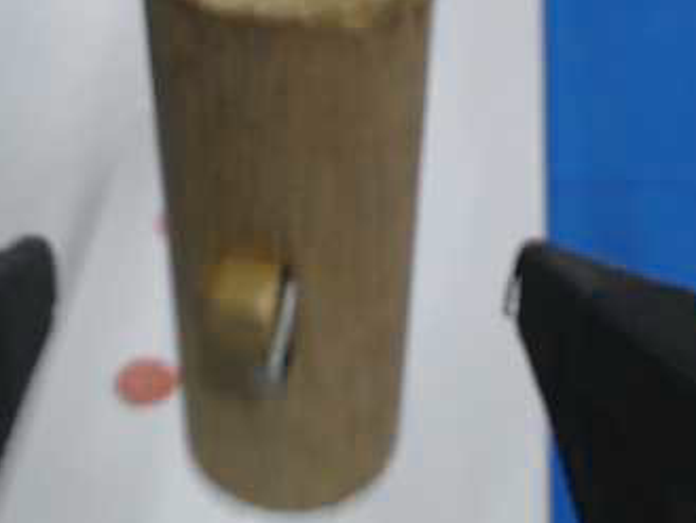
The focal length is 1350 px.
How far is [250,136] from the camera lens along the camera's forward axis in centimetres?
18.4

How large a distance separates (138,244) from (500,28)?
0.611 ft

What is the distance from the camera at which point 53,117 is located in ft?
1.56

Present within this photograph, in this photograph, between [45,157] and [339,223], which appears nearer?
[339,223]

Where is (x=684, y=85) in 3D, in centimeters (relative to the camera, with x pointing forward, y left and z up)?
(49.8, -12.3, 6.4)

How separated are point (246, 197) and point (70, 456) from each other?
17.7 centimetres

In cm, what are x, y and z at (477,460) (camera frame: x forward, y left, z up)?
(37.9, -3.6, -5.5)

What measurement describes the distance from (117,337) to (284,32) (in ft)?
0.72

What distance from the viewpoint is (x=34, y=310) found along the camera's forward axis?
158 mm

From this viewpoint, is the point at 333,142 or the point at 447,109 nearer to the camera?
the point at 333,142

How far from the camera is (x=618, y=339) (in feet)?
0.42

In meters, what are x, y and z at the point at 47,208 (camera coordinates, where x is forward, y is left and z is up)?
(0.444, 0.100, 0.018)

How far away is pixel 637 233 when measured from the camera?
1.459 feet

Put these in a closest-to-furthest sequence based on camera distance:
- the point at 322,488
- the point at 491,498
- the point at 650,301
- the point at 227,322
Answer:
the point at 650,301 → the point at 227,322 → the point at 322,488 → the point at 491,498

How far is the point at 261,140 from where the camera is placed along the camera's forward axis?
184 millimetres

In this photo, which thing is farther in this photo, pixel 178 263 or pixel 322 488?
pixel 322 488

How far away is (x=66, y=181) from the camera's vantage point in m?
0.45

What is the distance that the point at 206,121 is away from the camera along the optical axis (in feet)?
0.61

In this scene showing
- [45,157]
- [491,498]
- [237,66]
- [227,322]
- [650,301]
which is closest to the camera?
[650,301]

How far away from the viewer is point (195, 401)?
9.18 inches

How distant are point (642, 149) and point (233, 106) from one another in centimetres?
31.5

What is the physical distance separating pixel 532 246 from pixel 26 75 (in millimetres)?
368

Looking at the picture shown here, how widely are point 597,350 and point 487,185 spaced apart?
1.069ft
